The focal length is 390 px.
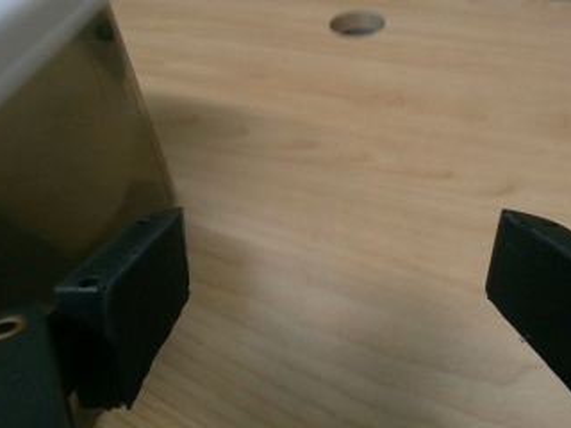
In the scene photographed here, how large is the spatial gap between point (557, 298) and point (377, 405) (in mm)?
96

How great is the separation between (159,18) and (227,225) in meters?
0.291

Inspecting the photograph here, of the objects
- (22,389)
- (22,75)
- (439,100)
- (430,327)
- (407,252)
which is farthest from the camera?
(439,100)

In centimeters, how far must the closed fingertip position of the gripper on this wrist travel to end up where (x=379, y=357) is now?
7.4

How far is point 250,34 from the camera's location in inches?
13.88

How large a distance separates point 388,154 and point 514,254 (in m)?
0.157

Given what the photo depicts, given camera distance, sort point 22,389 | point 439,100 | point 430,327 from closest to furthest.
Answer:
point 22,389 < point 430,327 < point 439,100

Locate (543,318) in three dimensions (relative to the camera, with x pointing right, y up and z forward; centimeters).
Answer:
(5.2, -2.1, 7.6)

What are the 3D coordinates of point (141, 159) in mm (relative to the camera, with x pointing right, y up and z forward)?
(-71, 27, 196)

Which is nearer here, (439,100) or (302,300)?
(302,300)

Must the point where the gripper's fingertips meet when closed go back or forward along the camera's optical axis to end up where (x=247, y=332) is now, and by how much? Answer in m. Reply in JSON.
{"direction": "forward", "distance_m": 0.061}

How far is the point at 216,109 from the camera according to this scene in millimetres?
283

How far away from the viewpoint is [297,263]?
0.192 metres

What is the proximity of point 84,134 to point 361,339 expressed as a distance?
0.467ft

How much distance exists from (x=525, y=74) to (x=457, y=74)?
4.6cm

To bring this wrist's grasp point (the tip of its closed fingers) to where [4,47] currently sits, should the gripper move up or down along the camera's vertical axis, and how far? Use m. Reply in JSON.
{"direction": "up", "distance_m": 0.062}

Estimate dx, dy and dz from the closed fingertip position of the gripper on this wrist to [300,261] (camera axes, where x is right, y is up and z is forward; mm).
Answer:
(-5, -15, 81)

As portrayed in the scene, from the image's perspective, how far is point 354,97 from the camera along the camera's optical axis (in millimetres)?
274

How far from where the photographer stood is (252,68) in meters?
0.314

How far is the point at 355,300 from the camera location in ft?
0.578

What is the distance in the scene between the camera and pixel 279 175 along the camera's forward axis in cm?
23.3

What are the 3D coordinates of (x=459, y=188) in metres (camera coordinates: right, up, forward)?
(0.096, 0.014, 0.211)

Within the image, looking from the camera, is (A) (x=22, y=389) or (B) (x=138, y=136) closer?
(A) (x=22, y=389)

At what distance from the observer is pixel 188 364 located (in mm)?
167

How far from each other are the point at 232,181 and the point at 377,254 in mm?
97

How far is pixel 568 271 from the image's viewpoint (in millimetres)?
71

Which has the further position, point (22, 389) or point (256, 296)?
point (256, 296)
